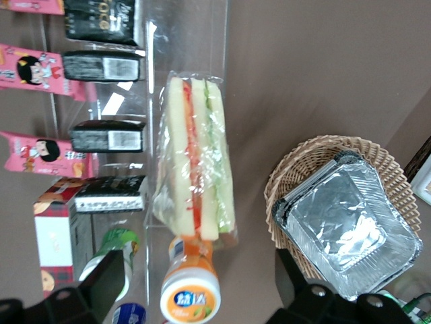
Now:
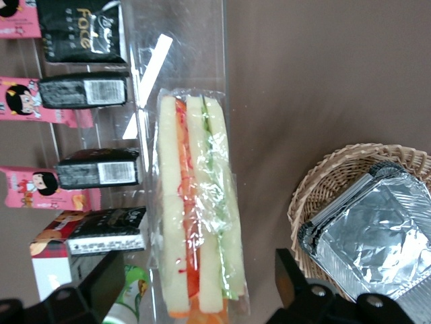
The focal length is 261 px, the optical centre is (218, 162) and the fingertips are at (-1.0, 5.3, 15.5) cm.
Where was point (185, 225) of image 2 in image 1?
[192, 176]
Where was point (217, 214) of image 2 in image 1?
[216, 170]
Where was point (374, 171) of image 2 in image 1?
[337, 158]
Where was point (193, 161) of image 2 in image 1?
[197, 130]
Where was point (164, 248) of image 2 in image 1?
[175, 193]
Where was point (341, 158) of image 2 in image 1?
[312, 145]
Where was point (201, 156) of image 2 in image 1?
[203, 126]
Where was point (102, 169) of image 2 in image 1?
[112, 136]
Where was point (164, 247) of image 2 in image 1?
[175, 191]
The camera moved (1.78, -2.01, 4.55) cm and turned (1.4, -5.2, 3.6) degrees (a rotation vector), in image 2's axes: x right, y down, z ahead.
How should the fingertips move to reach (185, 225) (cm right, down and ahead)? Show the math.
Same point in image 1: (192, 176)
Lens distortion: small
Corrected for the turn = (192, 176) rotated by (-1.4, 5.2, -3.6) degrees = (217, 183)
Disparity in y = 183 - 225 = -42 px
Pixels from centre = 183 - 162 = 21 px
Depth = (focal length × move down - pixels from centre × move ahead) / disparity = (261 × (-2.01) - 21 × 4.55) / (-42) = (-524.61 - 95.55) / (-42) = -620.16 / (-42) = 14.8 cm
Right of the camera = (x - centre x) × depth / focal length = (185 - 218) × 14.8 / 261 = -1.9 cm
Down from the camera = (y - centre y) × depth / focal length = (225 - 162) × 14.8 / 261 = 3.6 cm
Offset = (right, down, depth) - fingertips = (-1.9, 3.6, 14.8) - (-1.0, 5.3, 15.5) = (-0.9, -1.7, -0.7) cm
Between the fingers? no
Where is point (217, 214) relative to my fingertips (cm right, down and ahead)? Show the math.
Same point in image 1: (216, 170)
Lens distortion: small
Corrected for the turn = (216, 170) rotated by (-1.4, 5.2, -3.6) degrees = (240, 176)
Disparity in y = 176 - 214 = -38 px
Pixels from centre = 176 - 162 = 14 px
Depth = (focal length × move down - pixels from centre × move ahead) / disparity = (261 × (-2.01) - 14 × 4.55) / (-38) = (-524.61 - 63.7) / (-38) = -588.31 / (-38) = 15.5 cm
Right of the camera = (x - centre x) × depth / focal length = (217 - 218) × 15.5 / 261 = -0.1 cm
Down from the camera = (y - centre y) × depth / focal length = (214 - 162) × 15.5 / 261 = 3.1 cm
Offset = (right, down, depth) - fingertips = (-0.1, 3.1, 15.5) - (-1.0, 5.3, 15.5) = (0.9, -2.2, 0.0) cm
Between the fingers? no
